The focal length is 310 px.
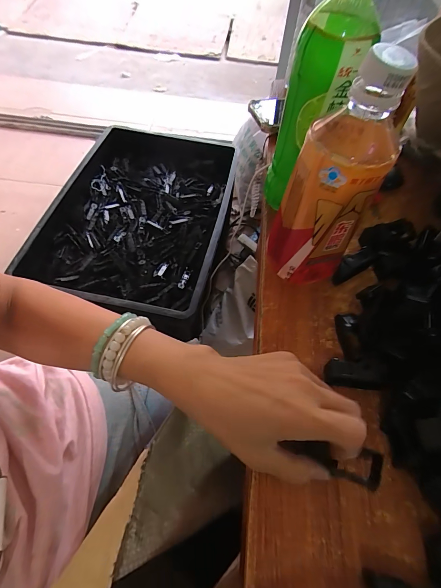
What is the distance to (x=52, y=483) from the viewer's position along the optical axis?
0.887 feet

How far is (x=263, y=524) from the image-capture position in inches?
8.32

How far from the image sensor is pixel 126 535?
0.862 ft

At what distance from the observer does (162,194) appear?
844 mm

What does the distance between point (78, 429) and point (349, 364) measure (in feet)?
0.90

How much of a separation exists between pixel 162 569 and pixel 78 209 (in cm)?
78.7

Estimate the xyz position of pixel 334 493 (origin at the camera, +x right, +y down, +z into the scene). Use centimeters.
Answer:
(8.2, 14.4, 22.2)

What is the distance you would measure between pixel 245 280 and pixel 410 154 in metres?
0.47

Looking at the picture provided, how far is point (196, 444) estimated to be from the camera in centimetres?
33.7

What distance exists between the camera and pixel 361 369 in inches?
9.84

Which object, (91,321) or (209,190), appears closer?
(91,321)

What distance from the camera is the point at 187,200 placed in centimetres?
85.3

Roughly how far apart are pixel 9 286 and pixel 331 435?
0.905ft

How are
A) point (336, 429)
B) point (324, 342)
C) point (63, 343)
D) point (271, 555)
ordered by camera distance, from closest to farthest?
1. point (336, 429)
2. point (271, 555)
3. point (63, 343)
4. point (324, 342)

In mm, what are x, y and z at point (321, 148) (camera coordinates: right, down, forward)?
(69, -99, 209)

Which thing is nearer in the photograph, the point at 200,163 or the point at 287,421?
the point at 287,421

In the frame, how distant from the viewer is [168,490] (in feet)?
0.99

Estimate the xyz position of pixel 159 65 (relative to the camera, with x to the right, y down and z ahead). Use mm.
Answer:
(-354, -1322, 1784)

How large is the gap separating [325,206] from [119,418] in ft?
0.98

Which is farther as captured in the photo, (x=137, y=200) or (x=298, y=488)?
(x=137, y=200)

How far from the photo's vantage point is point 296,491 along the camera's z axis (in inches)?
8.73

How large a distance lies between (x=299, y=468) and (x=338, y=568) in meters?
0.07

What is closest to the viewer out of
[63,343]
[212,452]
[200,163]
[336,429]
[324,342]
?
[336,429]
